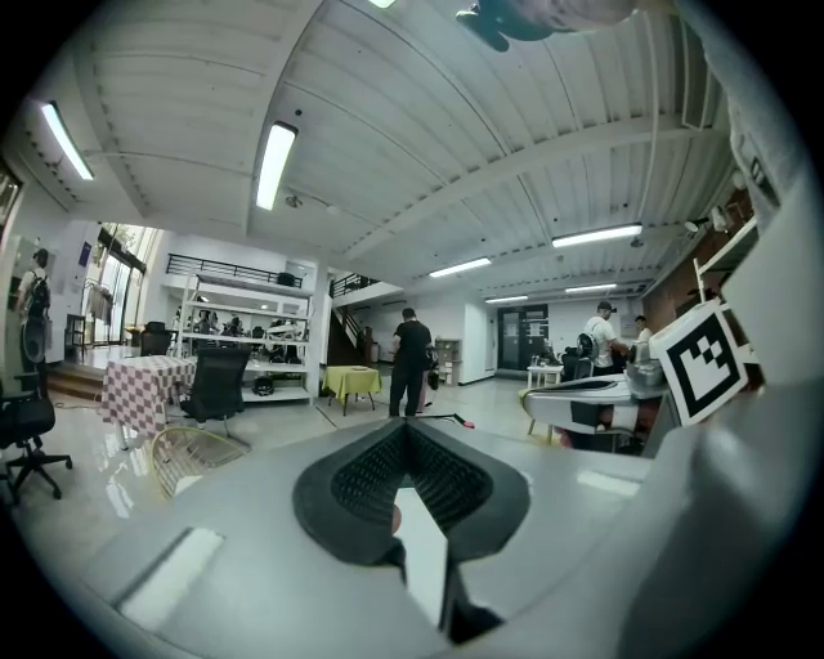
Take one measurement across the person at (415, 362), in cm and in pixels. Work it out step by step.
Physical size ≈ 49.1 cm
Edges: (395, 361), (429, 364)
Size in pixels = sqrt((429 - 395)^2 + (364 - 361)^2) = 34 px
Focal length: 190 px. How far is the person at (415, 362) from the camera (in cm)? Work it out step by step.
Depth = focal length * physical size / size in pixels = 190 * 49.1 / 34 = 274.4 cm
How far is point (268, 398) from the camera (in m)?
2.44
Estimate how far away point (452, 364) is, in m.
5.38
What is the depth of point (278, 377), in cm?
308.8
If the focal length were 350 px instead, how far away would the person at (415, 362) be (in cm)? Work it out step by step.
Depth = focal length * physical size / size in pixels = 350 * 49.1 / 34 = 505.4 cm
